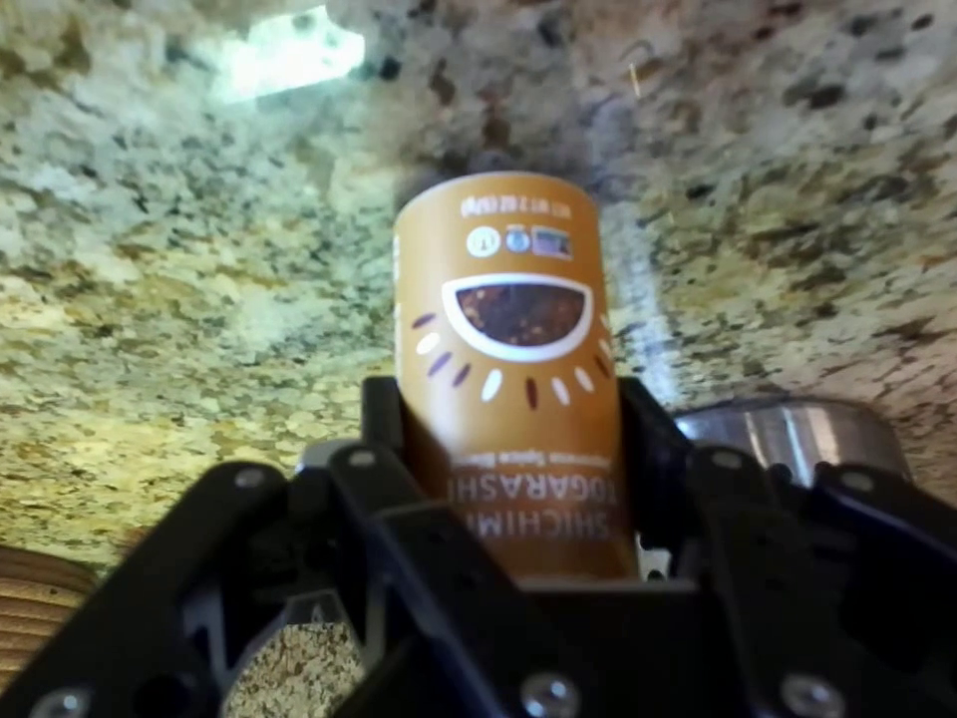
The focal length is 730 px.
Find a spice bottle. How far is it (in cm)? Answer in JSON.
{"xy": [512, 330], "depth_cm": 14.4}
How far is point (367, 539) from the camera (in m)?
0.104
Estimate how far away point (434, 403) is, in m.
0.144
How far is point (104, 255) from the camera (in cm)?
19.9
